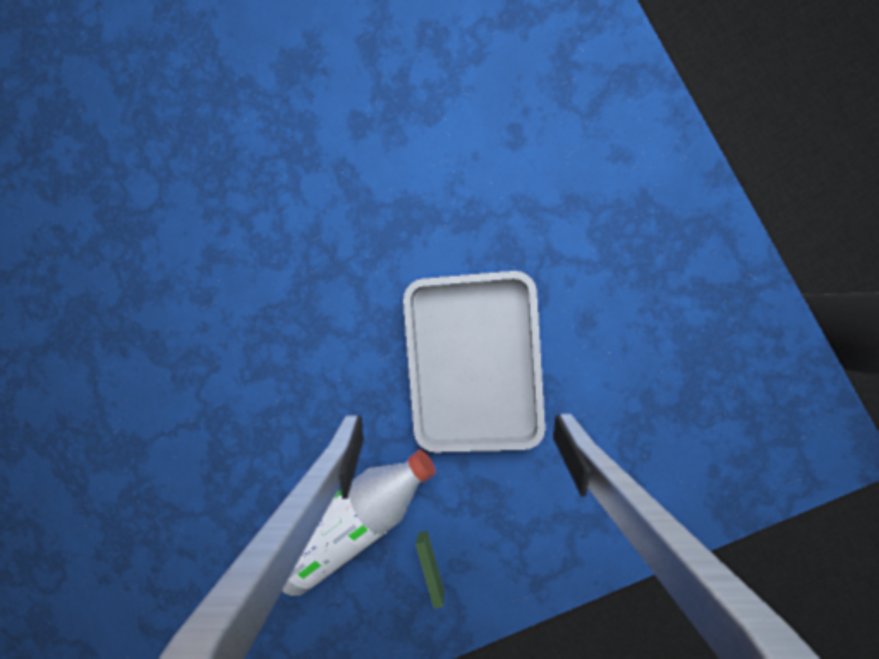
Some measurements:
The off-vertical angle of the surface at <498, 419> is 90°.
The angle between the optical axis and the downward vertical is 8°.
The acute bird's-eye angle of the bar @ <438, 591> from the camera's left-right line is 74°.
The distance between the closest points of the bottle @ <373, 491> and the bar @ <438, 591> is 3.5 cm.
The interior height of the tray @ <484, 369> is 1.9 cm.
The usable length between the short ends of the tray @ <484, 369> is 17.1 cm.
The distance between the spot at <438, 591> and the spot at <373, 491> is 14.7 cm.
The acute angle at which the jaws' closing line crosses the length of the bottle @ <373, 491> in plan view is 39°.
